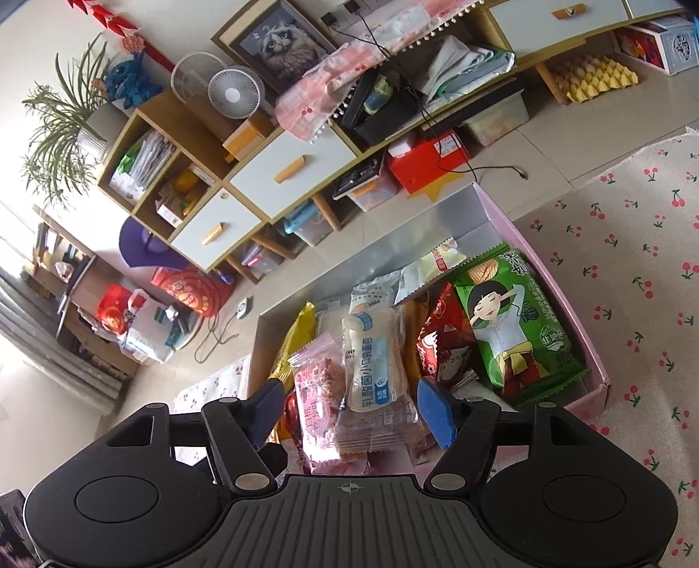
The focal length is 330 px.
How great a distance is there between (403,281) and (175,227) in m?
1.17

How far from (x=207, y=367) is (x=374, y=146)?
40.94 inches

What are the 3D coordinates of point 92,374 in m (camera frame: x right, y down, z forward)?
(-1.871, 0.622, 1.828)

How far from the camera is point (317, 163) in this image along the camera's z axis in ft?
3.07

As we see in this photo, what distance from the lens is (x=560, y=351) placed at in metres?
0.14

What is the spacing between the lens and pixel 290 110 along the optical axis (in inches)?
33.04

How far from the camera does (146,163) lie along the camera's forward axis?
2.933 ft

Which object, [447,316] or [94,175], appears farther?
[94,175]

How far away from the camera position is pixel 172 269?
1275 millimetres

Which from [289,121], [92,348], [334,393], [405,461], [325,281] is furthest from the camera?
[92,348]

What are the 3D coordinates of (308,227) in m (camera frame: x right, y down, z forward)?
(-0.142, -0.199, 1.157)

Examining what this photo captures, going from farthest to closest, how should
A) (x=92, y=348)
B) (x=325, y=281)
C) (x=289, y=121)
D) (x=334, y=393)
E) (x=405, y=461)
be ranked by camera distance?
(x=92, y=348)
(x=289, y=121)
(x=325, y=281)
(x=334, y=393)
(x=405, y=461)

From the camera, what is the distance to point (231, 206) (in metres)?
1.04

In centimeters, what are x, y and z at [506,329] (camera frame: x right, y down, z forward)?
(8.3, 2.3, 16.3)

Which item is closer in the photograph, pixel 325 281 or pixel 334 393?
pixel 334 393

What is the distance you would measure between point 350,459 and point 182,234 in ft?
3.82

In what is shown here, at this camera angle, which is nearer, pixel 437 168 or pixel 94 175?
pixel 437 168

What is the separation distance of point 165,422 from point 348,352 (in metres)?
0.16

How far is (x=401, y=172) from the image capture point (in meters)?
0.94

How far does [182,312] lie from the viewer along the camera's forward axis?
1.59 meters

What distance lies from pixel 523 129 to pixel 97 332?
2.24 metres

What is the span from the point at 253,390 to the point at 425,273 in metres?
0.18

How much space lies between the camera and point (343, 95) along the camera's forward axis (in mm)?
785
